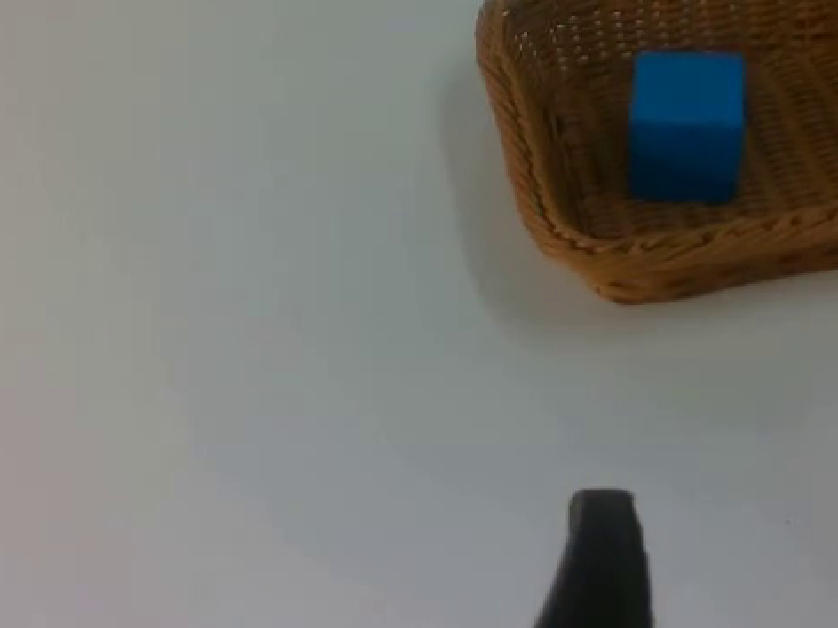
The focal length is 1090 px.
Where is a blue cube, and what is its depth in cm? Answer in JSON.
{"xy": [687, 103], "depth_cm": 48.6}
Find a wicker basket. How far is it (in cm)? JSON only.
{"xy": [817, 0], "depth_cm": 57.3}
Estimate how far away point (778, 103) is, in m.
0.56
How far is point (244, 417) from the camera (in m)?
0.47
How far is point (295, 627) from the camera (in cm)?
40.7
